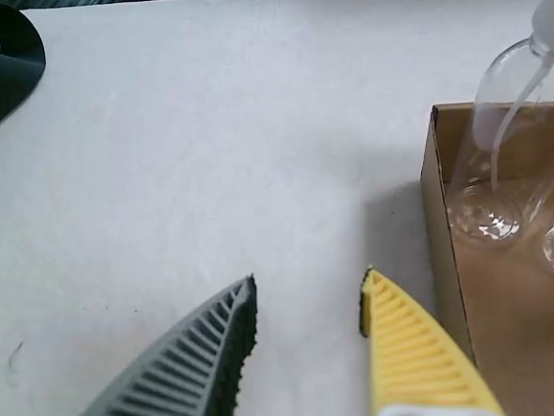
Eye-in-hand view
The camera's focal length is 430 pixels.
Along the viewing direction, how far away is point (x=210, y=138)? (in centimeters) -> around 31 centimetres
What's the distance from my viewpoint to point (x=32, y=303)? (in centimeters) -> around 24 centimetres
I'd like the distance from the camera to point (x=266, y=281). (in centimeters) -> around 23 centimetres
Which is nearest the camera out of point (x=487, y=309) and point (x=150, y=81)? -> point (x=487, y=309)
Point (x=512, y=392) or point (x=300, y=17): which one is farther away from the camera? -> point (x=300, y=17)
